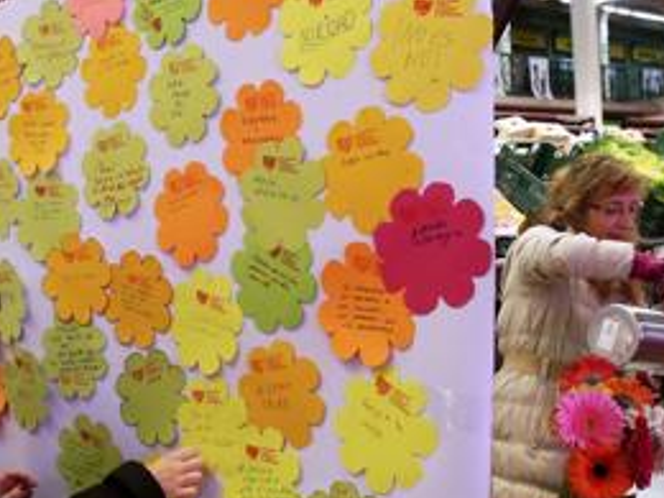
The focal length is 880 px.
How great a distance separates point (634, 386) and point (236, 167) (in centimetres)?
73

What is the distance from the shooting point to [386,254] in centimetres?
95

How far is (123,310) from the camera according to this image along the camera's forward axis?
1.29 metres

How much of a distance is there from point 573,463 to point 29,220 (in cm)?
95

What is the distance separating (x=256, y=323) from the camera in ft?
3.62

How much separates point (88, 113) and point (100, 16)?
15cm

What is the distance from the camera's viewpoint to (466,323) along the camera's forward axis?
0.89 m

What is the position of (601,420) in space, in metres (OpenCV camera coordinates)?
(0.40, 0.25, 1.30)

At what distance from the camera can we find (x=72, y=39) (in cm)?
135

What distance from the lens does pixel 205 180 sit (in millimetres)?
1159

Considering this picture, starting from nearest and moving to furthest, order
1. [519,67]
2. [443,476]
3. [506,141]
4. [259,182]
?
[443,476], [259,182], [506,141], [519,67]

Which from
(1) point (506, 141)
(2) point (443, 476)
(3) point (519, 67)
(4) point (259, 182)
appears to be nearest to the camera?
(2) point (443, 476)

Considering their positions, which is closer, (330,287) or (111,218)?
(330,287)

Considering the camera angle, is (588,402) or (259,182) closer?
(259,182)

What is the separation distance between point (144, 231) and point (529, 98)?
51.1 ft

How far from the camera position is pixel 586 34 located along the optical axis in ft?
36.0

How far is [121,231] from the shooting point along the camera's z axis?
50.8 inches

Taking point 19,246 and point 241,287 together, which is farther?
point 19,246

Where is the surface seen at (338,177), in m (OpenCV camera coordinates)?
(0.01, -0.08, 1.00)

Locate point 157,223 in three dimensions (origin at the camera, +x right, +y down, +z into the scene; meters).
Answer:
(-0.24, -0.04, 1.23)

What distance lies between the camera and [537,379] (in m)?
2.32

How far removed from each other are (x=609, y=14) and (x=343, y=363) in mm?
22718

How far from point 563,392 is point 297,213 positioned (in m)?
0.61
